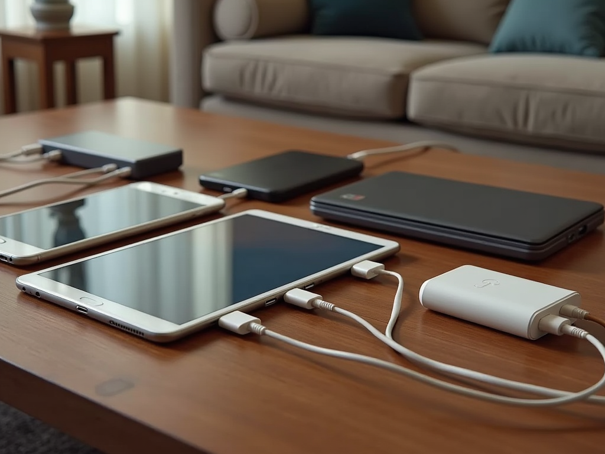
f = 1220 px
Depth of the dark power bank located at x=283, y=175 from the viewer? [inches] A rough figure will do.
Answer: 40 inches
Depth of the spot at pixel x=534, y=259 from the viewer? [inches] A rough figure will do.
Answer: 33 inches
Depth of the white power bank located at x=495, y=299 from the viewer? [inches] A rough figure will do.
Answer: 29 inches
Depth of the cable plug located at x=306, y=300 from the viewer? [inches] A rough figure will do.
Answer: 29 inches
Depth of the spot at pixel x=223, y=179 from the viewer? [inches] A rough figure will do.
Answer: 39 inches
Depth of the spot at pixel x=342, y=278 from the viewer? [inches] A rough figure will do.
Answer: 32 inches
